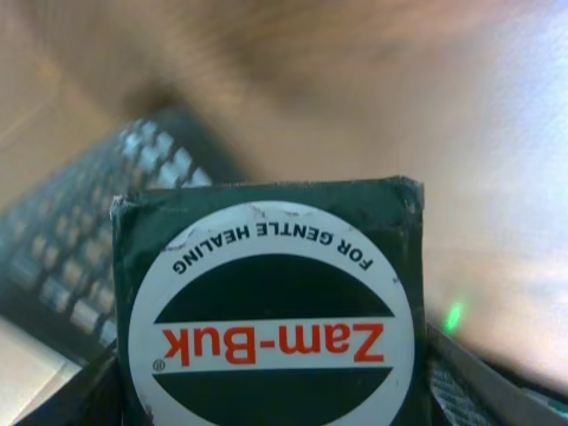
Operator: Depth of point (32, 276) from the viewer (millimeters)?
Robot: About 337 mm
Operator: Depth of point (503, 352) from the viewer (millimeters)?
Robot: About 402 mm
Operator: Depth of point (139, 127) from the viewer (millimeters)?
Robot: About 449 mm
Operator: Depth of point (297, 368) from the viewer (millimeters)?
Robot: About 67 mm
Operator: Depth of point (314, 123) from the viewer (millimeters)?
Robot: About 312 mm
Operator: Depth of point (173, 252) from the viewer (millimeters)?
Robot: About 68 mm
